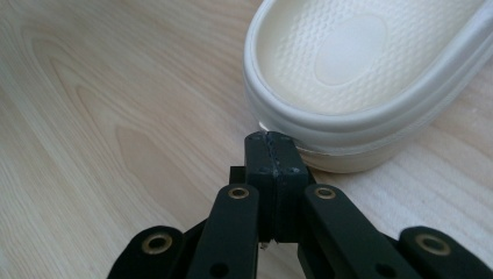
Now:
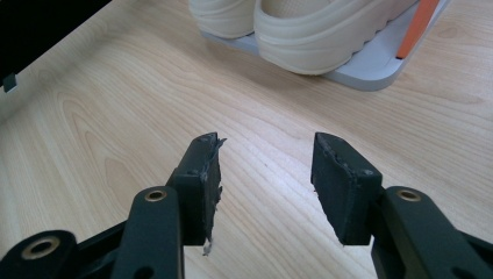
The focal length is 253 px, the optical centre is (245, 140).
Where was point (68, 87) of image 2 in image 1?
[35, 19]
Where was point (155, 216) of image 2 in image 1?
on the gripper
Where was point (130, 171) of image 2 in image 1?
[161, 148]
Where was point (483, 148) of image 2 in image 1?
out of view
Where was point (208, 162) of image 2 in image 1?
on the gripper
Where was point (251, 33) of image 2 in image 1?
out of view
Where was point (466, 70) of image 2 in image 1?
out of view
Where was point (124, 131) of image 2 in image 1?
[140, 86]
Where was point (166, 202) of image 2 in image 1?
on the gripper
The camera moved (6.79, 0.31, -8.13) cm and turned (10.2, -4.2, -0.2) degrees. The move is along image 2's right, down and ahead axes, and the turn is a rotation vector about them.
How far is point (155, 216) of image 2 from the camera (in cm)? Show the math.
Match in image 1: it moves with the camera, so can't triangulate
Estimated depth ≈ 6.3 cm
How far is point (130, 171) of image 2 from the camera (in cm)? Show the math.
Match in image 1: (161, 148)
Lens distortion: small
Without the rotation = (161, 148) rotated by (-10.2, 4.2, 0.2) degrees = (180, 193)
Disparity in x = 180 − 130 = 50 px
Pixels from centre = 180 − 245 = -65 px
Depth = (focal length × move right − pixels from centre × move ahead) / disparity = (253 × 6.79 − (-65) × (-8.13)) / 50 = (1717.87 − 528.45) / 50 = 1189.42 / 50 = 23.8 cm
